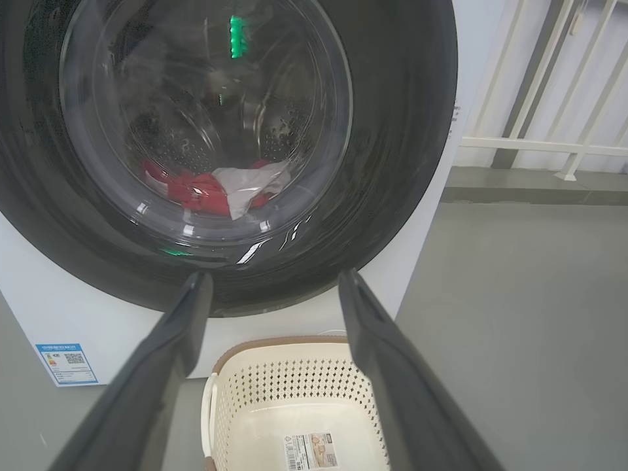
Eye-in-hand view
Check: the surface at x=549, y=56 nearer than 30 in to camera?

No

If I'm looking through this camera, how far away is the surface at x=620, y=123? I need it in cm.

133.2

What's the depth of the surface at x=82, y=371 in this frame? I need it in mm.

503

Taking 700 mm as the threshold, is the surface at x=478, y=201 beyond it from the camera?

Yes

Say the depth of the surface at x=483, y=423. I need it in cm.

59.7

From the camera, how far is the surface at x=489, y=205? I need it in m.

1.347

